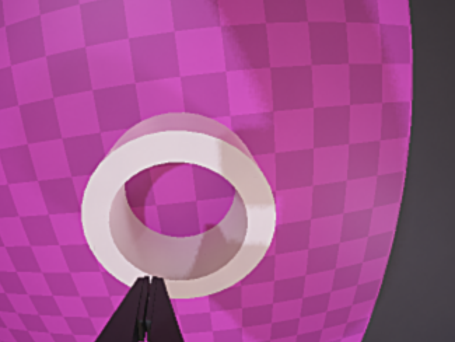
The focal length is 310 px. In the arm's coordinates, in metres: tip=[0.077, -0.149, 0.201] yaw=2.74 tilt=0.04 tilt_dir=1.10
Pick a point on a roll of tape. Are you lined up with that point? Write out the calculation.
Roll of tape: pixel (179, 255)
Spot straight below the gripper: (167, 178)
Error right in the image ≈ 0.010 m
Error up in the image ≈ -0.047 m
Image right, in the arm's axes = (cos(yaw), sin(yaw)) = (cos(2.74), sin(2.74)) = (-0.920, 0.391)
Image up, in the arm's axes = (-sin(yaw), cos(yaw)) = (-0.391, -0.920)
Move = error right · image right + error up · image up = 0.010 · (-0.920, 0.391) + (-0.047) · (-0.391, -0.920) = (0.009, 0.047) m
Target = tip + move = (0.077, -0.149) + (0.009, 0.047) = (0.086, -0.102) m
Distance to move = √(0.009² + 0.047²) = 0.048 m
Lined up (within 0.02 m)? 0.048 ≥ 0.02, so no
